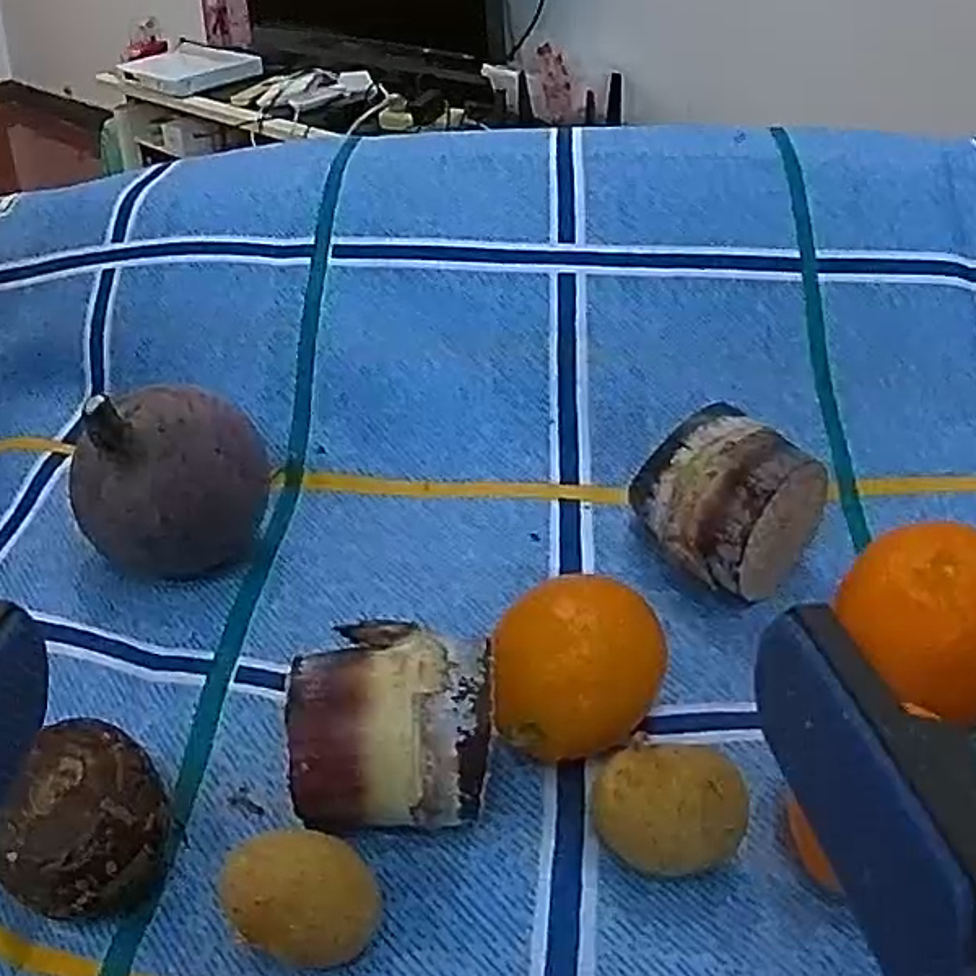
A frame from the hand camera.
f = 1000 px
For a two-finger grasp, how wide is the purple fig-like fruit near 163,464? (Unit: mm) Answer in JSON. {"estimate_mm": 50}
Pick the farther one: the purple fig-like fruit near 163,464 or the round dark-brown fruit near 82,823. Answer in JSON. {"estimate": "purple fig-like fruit"}
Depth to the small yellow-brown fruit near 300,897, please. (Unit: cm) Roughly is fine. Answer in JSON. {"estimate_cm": 15}
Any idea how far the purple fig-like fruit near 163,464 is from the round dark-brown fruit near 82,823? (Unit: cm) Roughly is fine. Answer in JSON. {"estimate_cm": 9}
